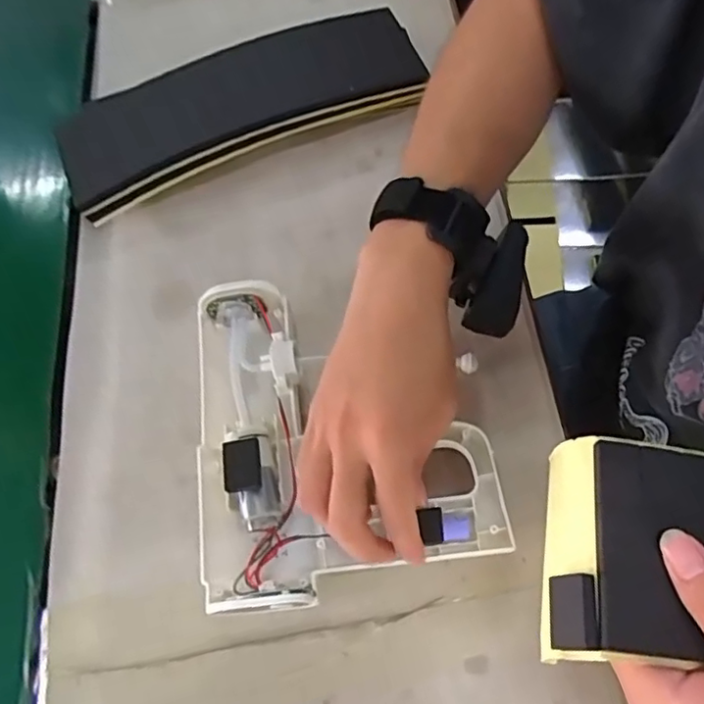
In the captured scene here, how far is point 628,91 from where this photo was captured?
1.099 ft

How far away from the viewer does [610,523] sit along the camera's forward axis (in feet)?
0.82

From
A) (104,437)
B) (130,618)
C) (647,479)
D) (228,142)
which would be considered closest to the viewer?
(647,479)

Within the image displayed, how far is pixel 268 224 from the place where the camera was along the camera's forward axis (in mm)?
510

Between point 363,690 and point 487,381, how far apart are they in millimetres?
209

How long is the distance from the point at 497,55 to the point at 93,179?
437 mm

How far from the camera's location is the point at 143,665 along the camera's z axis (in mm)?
379

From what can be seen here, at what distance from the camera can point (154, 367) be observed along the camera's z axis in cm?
47.0

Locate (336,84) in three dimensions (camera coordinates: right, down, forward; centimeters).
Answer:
(-0.9, -25.8, 61.8)

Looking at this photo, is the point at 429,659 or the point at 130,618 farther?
the point at 130,618

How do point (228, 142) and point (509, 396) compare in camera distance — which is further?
point (228, 142)

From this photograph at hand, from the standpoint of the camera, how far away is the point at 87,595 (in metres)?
0.40

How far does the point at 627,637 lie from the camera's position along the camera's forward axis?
228mm

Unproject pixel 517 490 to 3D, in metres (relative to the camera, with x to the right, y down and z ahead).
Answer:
(0.107, 0.090, 0.373)

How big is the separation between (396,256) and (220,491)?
0.635 ft

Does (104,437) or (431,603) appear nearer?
(431,603)

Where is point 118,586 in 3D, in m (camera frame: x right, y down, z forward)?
(-0.141, 0.148, 0.404)

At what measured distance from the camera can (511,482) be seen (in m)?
0.38

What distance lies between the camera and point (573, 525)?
27.0cm

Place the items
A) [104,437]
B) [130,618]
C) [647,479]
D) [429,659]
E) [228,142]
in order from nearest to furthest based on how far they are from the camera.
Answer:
[647,479], [429,659], [130,618], [104,437], [228,142]

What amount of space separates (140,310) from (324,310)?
0.14 meters

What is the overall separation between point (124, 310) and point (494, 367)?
27.8 cm

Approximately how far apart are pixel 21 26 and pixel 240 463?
0.86m
